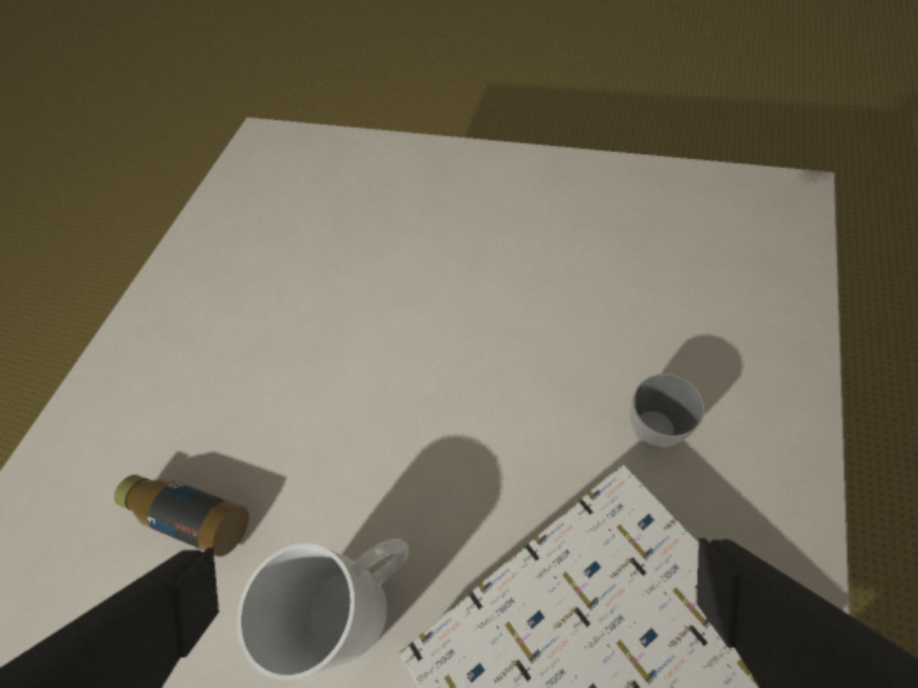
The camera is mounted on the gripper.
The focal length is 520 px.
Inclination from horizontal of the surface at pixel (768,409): 0 degrees
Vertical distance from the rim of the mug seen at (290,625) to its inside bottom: 10.2 cm
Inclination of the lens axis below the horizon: 60 degrees
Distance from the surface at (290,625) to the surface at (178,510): 14.1 cm
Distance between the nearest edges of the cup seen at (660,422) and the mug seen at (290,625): 20.6 cm
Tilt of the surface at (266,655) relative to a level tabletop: 89 degrees
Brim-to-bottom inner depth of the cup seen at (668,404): 5.7 cm
